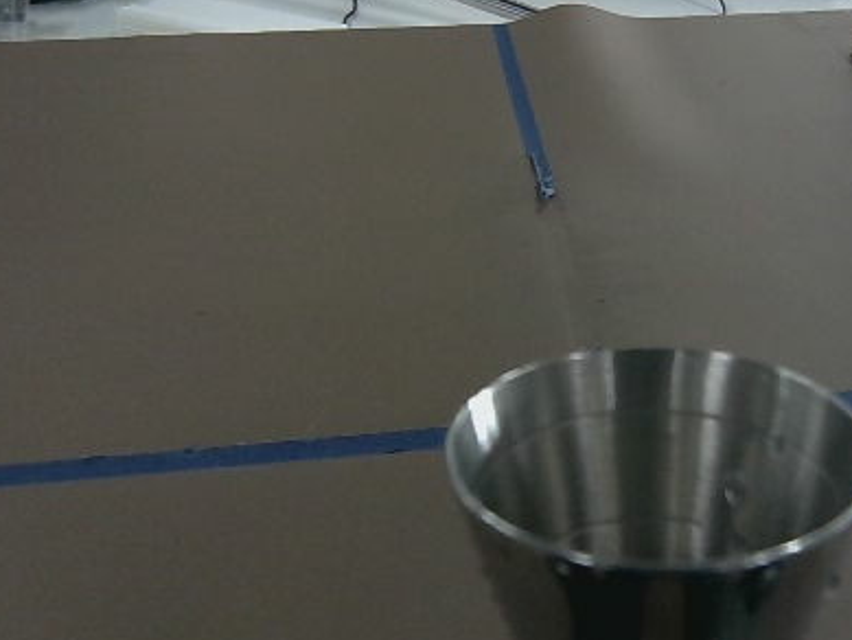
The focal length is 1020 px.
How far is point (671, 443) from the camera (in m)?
0.192
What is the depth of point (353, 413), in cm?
34.2
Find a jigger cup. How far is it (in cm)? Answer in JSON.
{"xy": [660, 498], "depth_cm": 19.1}
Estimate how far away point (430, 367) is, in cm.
36.4
